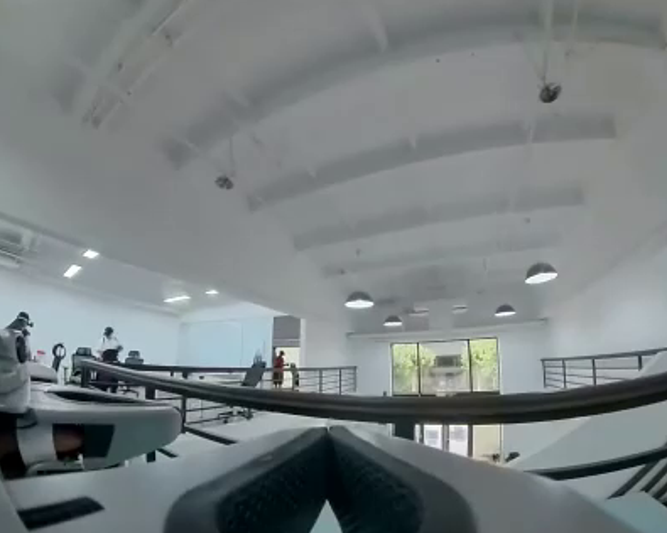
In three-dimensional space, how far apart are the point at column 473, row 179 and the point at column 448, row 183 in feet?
1.3
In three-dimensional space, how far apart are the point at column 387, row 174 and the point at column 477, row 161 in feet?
4.2
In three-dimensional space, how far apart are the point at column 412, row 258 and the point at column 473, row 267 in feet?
5.1
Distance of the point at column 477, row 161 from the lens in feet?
10.6
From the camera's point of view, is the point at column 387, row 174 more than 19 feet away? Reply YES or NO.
NO
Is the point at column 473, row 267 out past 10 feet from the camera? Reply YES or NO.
YES
